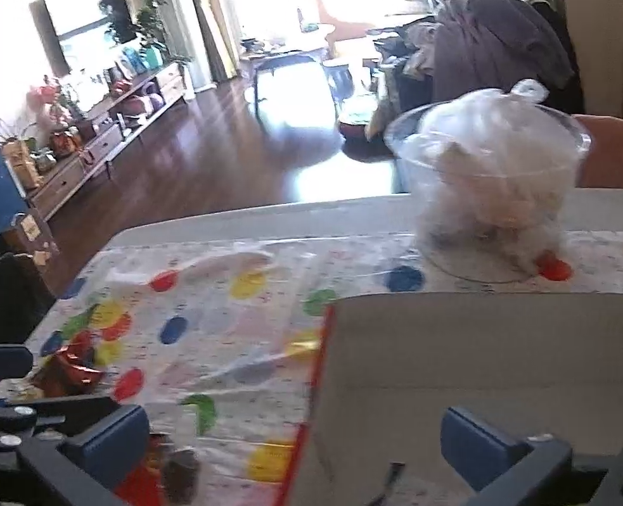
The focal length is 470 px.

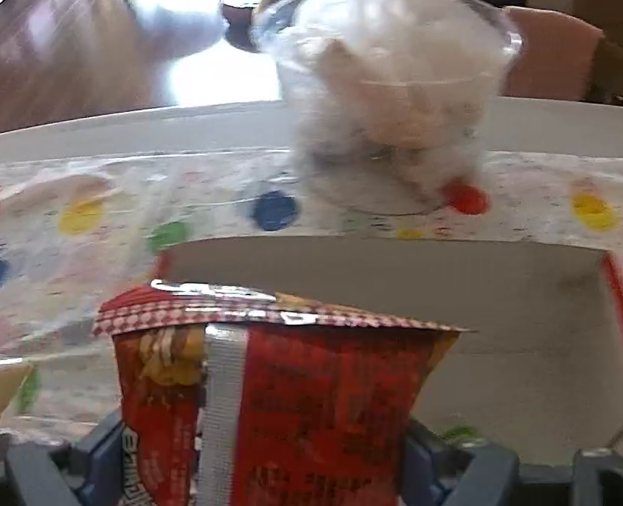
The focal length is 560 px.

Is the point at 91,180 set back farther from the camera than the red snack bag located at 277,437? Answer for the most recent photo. yes
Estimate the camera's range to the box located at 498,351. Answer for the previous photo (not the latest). 0.36 metres
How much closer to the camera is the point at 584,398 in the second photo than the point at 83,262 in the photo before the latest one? 2.02 metres
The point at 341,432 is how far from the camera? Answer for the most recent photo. 0.12 metres
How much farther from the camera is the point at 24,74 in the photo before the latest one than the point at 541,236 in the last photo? 2.21 metres
